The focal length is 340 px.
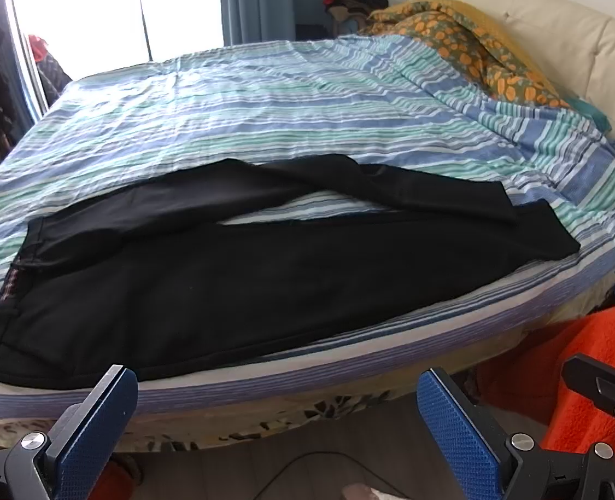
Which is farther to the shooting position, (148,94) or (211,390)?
(148,94)

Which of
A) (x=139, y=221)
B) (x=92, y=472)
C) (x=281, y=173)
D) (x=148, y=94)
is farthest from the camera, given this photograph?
(x=148, y=94)

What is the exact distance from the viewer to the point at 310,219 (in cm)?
49.4

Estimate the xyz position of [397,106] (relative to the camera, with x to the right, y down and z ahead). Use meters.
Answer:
(0.286, -0.446, 0.962)

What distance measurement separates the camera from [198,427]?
1.307 ft

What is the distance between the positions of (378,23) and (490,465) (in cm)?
226.7

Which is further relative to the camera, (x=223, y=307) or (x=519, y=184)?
(x=519, y=184)

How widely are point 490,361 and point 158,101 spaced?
1.231m

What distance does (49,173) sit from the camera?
2.099ft

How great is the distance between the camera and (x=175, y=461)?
0.616 m

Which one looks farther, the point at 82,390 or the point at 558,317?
the point at 558,317

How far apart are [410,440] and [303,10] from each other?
288.8 cm

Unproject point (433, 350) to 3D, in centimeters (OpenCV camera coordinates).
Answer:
(15.9, 12.2, 38.7)

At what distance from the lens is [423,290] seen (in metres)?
0.402

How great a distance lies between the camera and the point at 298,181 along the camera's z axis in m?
0.558

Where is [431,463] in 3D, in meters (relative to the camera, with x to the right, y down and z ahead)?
(0.302, 0.483, 0.632)

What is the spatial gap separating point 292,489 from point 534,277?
2.054ft

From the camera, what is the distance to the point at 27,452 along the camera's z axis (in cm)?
5.2

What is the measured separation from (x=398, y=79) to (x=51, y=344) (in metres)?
1.372

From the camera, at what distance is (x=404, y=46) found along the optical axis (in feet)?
4.145

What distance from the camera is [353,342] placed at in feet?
1.168

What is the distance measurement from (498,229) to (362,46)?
4.632 feet

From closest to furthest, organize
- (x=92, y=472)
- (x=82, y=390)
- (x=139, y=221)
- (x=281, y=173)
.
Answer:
(x=92, y=472)
(x=82, y=390)
(x=139, y=221)
(x=281, y=173)
